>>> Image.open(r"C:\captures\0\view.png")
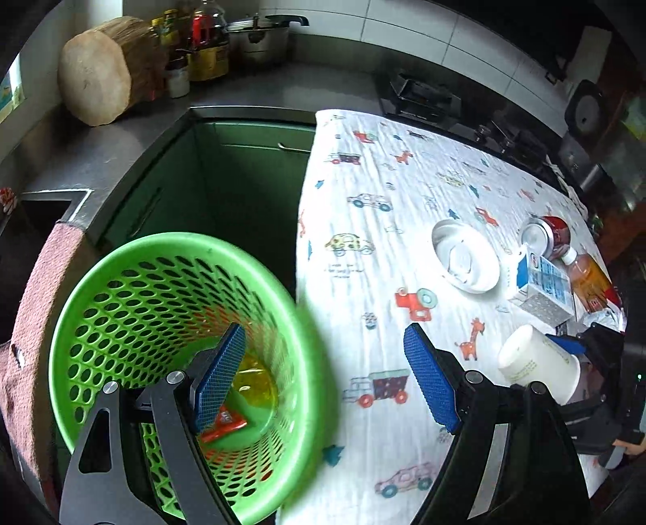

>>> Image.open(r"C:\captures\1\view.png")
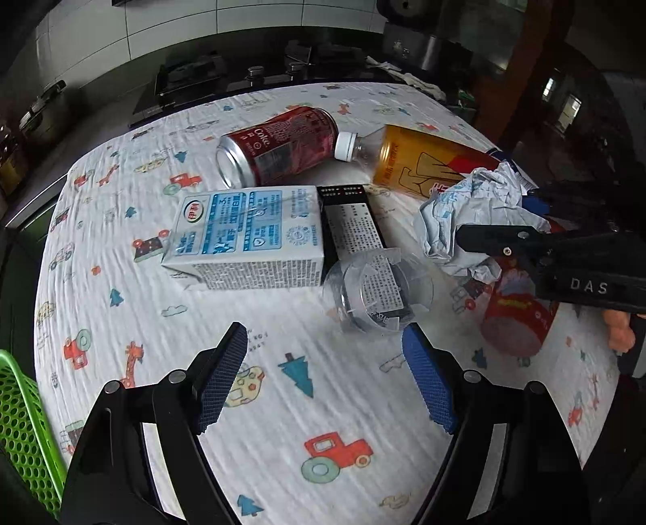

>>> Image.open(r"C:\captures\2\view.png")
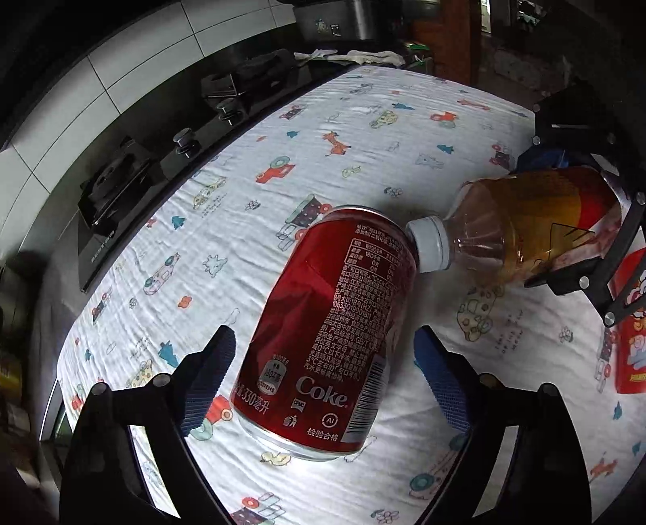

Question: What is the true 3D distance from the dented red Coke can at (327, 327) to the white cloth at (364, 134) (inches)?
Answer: 9.3 inches

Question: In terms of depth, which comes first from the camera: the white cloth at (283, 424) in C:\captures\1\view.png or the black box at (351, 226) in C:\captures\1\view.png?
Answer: the white cloth

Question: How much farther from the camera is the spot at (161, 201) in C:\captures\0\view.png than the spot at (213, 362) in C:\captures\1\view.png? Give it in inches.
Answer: 13.4 inches

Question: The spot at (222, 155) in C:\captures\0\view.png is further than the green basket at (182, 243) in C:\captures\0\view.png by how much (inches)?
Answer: 13.1 inches

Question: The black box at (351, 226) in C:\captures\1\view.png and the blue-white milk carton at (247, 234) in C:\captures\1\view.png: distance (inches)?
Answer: 3.2 inches

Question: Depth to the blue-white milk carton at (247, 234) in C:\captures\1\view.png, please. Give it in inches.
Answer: 5.9 inches

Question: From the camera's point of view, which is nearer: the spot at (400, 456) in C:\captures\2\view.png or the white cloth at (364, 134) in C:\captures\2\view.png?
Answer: the spot at (400, 456) in C:\captures\2\view.png

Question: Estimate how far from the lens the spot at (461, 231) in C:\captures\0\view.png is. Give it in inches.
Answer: 10.6 inches

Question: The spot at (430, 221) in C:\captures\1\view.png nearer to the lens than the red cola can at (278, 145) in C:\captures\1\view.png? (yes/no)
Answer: yes

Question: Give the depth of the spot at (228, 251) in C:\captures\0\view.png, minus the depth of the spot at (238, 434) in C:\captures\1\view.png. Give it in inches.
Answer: 3.3 inches

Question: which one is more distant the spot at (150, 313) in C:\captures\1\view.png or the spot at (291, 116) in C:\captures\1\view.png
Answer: the spot at (291, 116) in C:\captures\1\view.png

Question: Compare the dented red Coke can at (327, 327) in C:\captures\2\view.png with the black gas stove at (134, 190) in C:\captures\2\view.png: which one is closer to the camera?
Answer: the dented red Coke can

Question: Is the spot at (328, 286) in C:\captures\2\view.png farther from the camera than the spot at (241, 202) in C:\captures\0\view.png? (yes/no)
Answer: no

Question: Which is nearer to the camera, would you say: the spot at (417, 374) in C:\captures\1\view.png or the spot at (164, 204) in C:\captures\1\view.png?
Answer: the spot at (417, 374) in C:\captures\1\view.png

